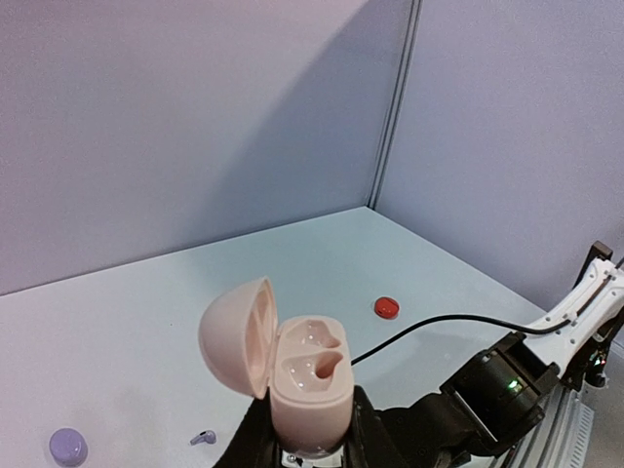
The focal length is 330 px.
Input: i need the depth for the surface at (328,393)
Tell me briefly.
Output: 6.8cm.
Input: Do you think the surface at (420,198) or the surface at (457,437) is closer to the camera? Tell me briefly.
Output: the surface at (457,437)
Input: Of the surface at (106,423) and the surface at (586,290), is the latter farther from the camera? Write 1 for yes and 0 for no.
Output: 0
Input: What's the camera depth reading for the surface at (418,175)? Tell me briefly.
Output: Close to 99.3cm.
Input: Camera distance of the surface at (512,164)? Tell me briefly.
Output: Looks like 76.3cm.
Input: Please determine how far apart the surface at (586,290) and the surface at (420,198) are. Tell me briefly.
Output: Straight line: 76.9cm.
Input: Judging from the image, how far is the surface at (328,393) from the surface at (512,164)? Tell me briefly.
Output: 90.4cm
